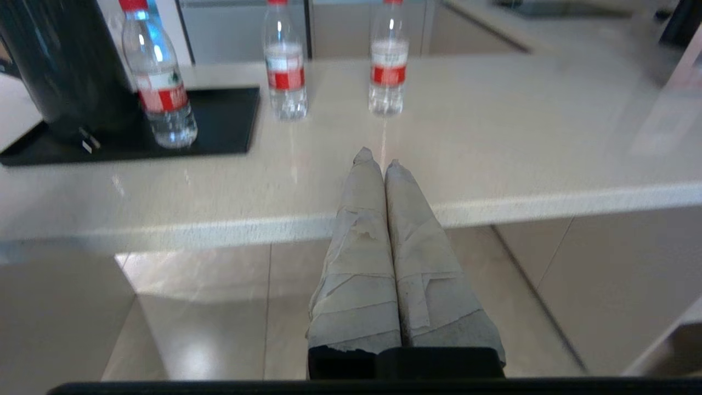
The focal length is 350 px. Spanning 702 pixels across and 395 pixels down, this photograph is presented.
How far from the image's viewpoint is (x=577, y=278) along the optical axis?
1078 mm

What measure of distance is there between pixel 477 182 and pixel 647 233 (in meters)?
0.645

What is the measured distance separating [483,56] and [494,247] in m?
0.884

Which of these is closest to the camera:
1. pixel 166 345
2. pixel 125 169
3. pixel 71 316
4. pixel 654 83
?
pixel 125 169

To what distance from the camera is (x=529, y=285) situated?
138.5 cm

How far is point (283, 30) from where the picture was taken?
0.543 meters

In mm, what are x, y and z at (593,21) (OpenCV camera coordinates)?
(840, -620, 1220)

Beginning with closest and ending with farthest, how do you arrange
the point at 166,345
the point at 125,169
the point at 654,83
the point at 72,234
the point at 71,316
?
the point at 72,234 < the point at 125,169 < the point at 654,83 < the point at 71,316 < the point at 166,345

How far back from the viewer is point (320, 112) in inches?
25.97

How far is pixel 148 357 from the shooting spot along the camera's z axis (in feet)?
3.775

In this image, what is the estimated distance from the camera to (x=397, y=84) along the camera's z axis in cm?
61.1

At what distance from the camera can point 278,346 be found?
1.189m

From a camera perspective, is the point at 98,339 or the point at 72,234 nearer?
the point at 72,234

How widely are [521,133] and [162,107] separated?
0.569 m

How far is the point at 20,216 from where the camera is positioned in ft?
1.400

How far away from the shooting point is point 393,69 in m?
0.591

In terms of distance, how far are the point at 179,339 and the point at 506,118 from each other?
1.209 m

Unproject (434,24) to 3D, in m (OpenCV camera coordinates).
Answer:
(0.452, -0.972, 1.956)

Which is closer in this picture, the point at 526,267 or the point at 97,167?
the point at 97,167

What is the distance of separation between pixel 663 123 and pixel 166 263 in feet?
5.287

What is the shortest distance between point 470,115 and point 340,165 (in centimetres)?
29.3

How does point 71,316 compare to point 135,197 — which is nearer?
point 135,197

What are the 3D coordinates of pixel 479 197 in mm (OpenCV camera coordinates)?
(167, -3, 466)
